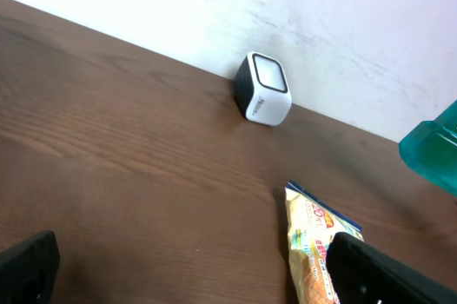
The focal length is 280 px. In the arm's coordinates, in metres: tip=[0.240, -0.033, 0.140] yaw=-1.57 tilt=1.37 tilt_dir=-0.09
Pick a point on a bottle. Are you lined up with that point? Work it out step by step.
Bottle: pixel (433, 146)
Going straight down, the gripper lands: below the picture
Error right in the picture ≈ 0.176 m
Error up in the picture ≈ 0.104 m
Picture right, in the arm's axes = (cos(yaw), sin(yaw)) = (cos(-1.57), sin(-1.57)) = (0.001, -1.000)
Picture up, in the arm's axes = (-sin(yaw), cos(yaw)) = (1.000, 0.001)
Move = error right · picture right + error up · picture up = 0.176 · (0.001, -1.000) + 0.104 · (1.000, 0.001) = (0.104, -0.176) m
Target = tip + move = (0.240, -0.033) + (0.104, -0.176) = (0.344, -0.209) m
Length of the move = √(0.104² + (-0.176)²) = 0.204 m
Lined up (within 0.02 m)? 0.204 ≥ 0.02, so no
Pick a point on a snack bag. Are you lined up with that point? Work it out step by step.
Snack bag: pixel (315, 221)
Going straight down, the gripper lands: below the picture
Error right in the picture ≈ 0.203 m
Error up in the picture ≈ 0.145 m
Picture right, in the arm's axes = (cos(yaw), sin(yaw)) = (cos(-1.57), sin(-1.57)) = (0.001, -1.000)
Picture up, in the arm's axes = (-sin(yaw), cos(yaw)) = (1.000, 0.001)
Move = error right · picture right + error up · picture up = 0.203 · (0.001, -1.000) + 0.145 · (1.000, 0.001) = (0.145, -0.203) m
Target = tip + move = (0.240, -0.033) + (0.145, -0.203) = (0.385, -0.236) m
Length of the move = √(0.145² + (-0.203)²) = 0.249 m
Lined up (within 0.02 m)? 0.249 ≥ 0.02, so no
